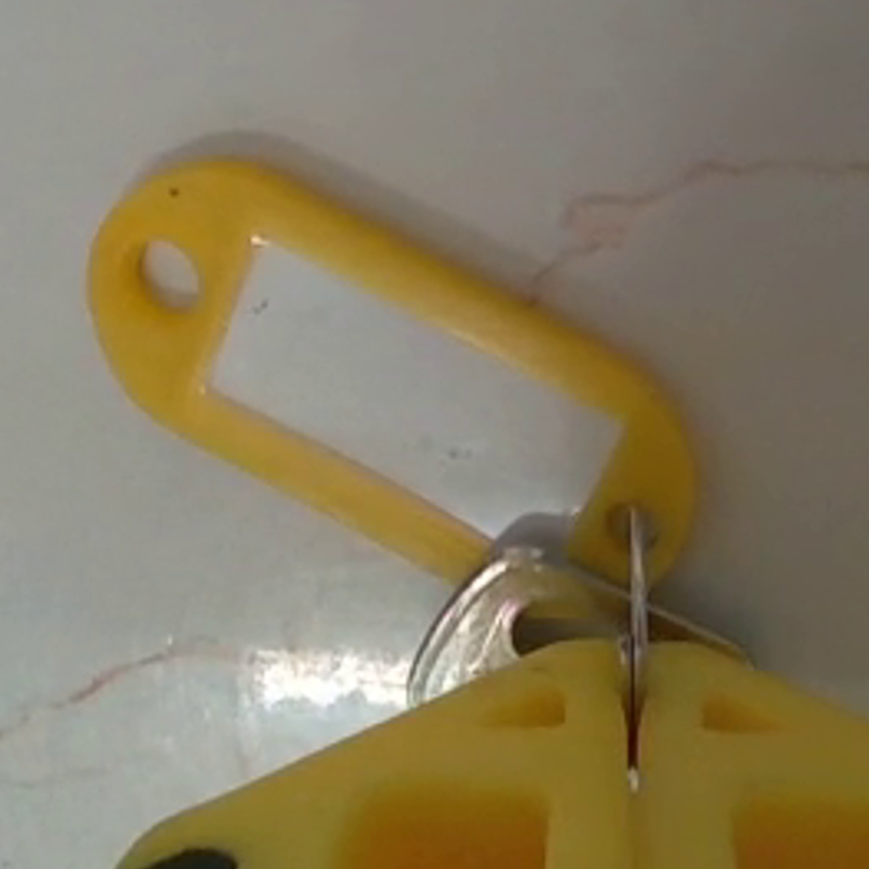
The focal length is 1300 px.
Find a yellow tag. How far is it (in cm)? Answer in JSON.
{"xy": [391, 375], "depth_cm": 9.8}
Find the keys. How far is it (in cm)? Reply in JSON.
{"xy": [497, 612], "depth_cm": 9.8}
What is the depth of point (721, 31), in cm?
8.9
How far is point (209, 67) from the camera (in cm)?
9.6
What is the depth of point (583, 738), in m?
0.08
